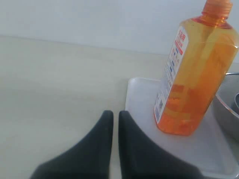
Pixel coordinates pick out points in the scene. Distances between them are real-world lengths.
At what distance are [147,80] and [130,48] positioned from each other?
0.667 ft

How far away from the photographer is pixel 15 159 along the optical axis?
28.2 cm

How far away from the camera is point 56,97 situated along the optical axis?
417 millimetres

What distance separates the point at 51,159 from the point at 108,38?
47.6 centimetres

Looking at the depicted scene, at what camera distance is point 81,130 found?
34.6 cm

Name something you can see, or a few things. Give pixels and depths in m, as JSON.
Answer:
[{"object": "white tray", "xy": [140, 97], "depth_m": 0.454}]

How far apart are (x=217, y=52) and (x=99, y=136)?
0.690 ft

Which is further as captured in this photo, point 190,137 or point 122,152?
point 190,137

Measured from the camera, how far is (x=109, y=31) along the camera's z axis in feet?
2.146

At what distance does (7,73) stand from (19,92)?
94 millimetres

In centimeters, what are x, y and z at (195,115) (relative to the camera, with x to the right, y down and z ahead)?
(13.0, 5.9, 31.5)

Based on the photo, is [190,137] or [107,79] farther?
[107,79]

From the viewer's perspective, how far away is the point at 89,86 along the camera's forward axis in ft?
1.539

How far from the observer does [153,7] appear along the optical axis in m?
0.595

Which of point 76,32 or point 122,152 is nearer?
point 122,152

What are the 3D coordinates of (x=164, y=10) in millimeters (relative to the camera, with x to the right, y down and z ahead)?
(149, -227, 598)

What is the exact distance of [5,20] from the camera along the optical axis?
2.156ft

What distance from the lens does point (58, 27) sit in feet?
2.166
